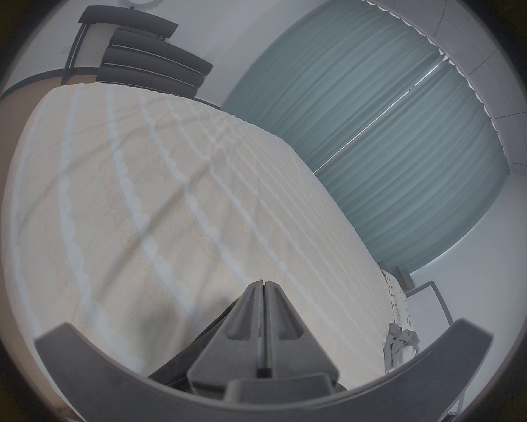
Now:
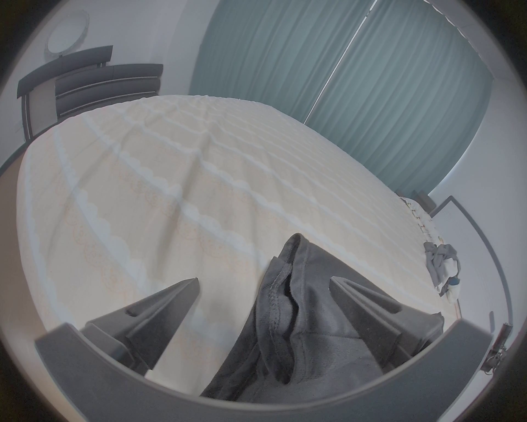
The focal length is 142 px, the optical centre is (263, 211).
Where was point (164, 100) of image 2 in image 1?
[190, 105]
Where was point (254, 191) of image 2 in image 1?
[222, 243]
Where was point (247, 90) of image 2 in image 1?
[276, 122]
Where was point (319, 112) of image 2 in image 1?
[332, 167]
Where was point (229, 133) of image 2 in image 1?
[230, 167]
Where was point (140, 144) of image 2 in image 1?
[138, 149]
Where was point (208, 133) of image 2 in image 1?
[209, 161]
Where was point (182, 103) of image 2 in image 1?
[204, 116]
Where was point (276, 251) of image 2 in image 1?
[215, 315]
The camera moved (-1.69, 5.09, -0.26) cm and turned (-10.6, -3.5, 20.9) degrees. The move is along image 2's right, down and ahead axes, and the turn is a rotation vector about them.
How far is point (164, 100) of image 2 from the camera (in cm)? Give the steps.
In image 1: (190, 105)
Lens distortion: too large to triangulate
Depth: about 30.0 cm
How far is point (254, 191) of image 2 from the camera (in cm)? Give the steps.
In image 1: (222, 243)
Lens distortion: small
Without the rotation = (222, 243) rotated by (10.6, 3.5, -20.9) degrees = (241, 227)
Parallax in y = 227 - 191 = 36 px
Pixels from centre = 227 - 211 = 16 px
Depth = (focal length * move down - pixels from centre * move ahead) / parallax = (142 * 5.09 - 16 * (-0.26)) / 36 = (722.78 - (-4.16)) / 36 = 726.94 / 36 = 20.2 cm
